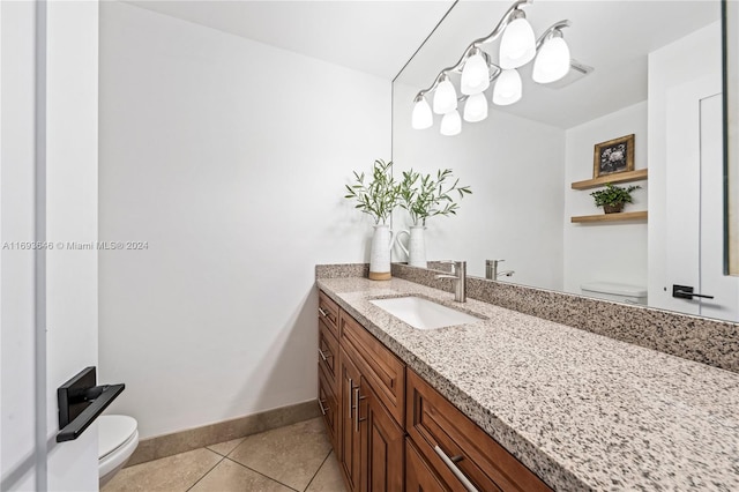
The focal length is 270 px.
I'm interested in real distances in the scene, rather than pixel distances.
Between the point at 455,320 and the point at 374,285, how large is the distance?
59 centimetres

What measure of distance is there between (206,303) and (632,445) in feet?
5.70

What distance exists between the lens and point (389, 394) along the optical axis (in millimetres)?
760

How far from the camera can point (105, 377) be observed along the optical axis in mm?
1349

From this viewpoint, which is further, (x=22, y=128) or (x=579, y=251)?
(x=579, y=251)

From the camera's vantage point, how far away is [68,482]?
43 centimetres

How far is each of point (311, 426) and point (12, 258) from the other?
5.70ft

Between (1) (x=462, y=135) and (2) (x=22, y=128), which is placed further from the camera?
(1) (x=462, y=135)

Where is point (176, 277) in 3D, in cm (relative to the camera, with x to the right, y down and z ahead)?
(-106, 17, 147)

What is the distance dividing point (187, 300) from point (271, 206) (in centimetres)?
71

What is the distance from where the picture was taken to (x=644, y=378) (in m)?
0.54

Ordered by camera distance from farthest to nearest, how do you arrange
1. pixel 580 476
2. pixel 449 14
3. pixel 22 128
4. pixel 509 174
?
pixel 449 14, pixel 509 174, pixel 22 128, pixel 580 476

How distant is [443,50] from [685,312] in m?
1.59

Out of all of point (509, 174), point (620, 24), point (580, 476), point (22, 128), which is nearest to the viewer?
point (580, 476)

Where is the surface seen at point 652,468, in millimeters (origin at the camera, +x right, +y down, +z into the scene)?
(333, 261, 318)

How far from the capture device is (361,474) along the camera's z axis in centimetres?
94

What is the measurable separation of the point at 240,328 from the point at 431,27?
207cm

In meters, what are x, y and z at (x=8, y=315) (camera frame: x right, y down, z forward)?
(-0.45, 0.09, 0.34)

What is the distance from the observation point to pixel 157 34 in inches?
56.1

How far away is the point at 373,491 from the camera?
0.85m

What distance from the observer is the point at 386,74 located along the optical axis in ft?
6.38

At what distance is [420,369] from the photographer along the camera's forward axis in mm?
610

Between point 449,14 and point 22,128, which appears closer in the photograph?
point 22,128
